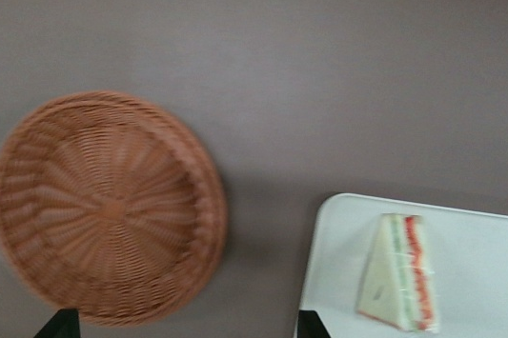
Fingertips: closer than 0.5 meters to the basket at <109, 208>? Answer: yes
